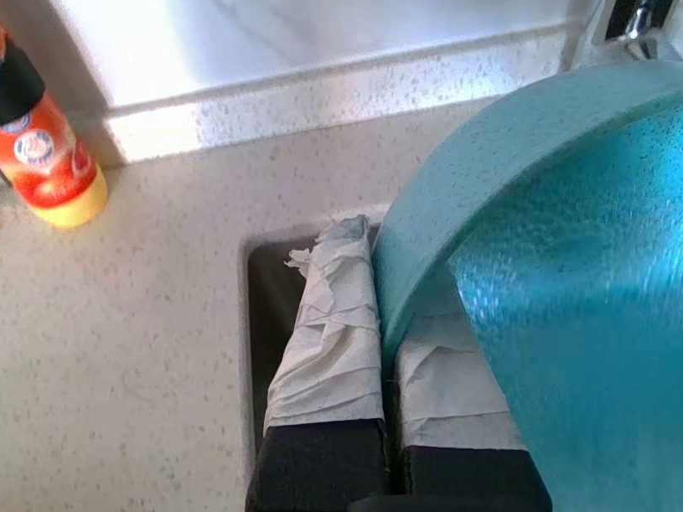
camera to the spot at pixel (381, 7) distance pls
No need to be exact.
Depth: 0.40 m.

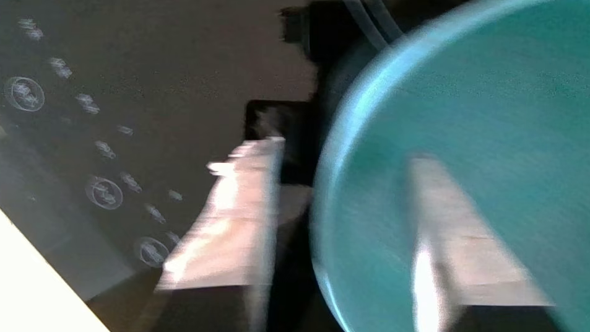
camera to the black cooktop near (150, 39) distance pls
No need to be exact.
Depth: 0.15 m.

